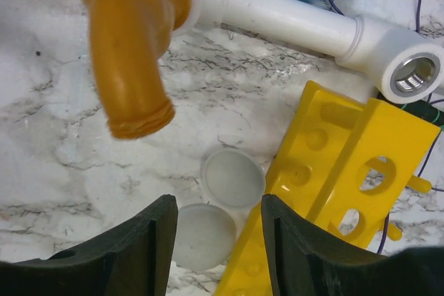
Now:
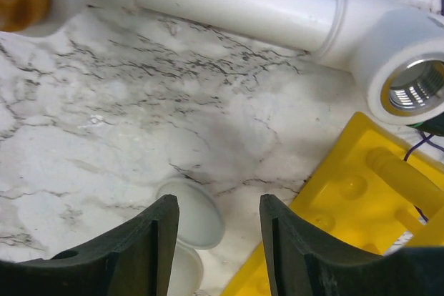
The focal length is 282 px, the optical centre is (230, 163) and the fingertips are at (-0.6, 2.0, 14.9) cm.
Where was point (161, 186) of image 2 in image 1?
[210, 159]
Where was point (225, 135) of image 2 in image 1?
[263, 117]
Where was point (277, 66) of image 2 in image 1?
[304, 65]
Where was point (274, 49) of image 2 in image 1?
[303, 52]
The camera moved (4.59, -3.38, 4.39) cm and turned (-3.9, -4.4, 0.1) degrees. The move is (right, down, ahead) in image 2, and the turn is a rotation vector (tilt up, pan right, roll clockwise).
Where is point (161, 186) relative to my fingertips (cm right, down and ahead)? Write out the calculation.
In image 1: (210, 159)
Lens distortion: small
Corrected for the turn = (210, 159) rotated by (3.9, 4.4, -0.1) degrees = (232, 140)
Disparity in x = 232 - 161 = 71 px
Pixels from centre = 232 - 230 = 2 px
Depth = (focal length * move right - pixels from centre * move ahead) / disparity = (282 * 4.59 - 2 * 4.39) / 71 = (1294.38 - 8.78) / 71 = 1285.6 / 71 = 18.1 cm
Right of the camera = (x - centre x) * depth / focal length = (161 - 230) * 18.1 / 282 = -4.4 cm
Down from the camera = (y - centre y) * depth / focal length = (186 - 163) * 18.1 / 282 = 1.5 cm
Offset = (right, down, depth) - fingertips = (-4.4, 1.5, 18.1) - (-0.6, 2.0, 14.9) = (-3.8, -0.5, 3.2) cm
Between the fingers? no
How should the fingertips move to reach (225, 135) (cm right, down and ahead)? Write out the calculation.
In image 1: (263, 117)
Lens distortion: small
Corrected for the turn = (263, 117) rotated by (3.9, 4.4, -0.1) degrees = (286, 96)
Disparity in x = 286 - 225 = 61 px
Pixels from centre = 286 - 230 = 56 px
Depth = (focal length * move right - pixels from centre * move ahead) / disparity = (282 * 4.59 - 56 * 4.39) / 61 = (1294.38 - 245.84) / 61 = 1048.54 / 61 = 17.2 cm
Right of the camera = (x - centre x) * depth / focal length = (225 - 230) * 17.2 / 282 = -0.3 cm
Down from the camera = (y - centre y) * depth / focal length = (135 - 163) * 17.2 / 282 = -1.7 cm
Offset = (right, down, depth) - fingertips = (-0.3, -1.7, 17.2) - (-0.6, 2.0, 14.9) = (0.3, -3.7, 2.3) cm
Between the fingers? no
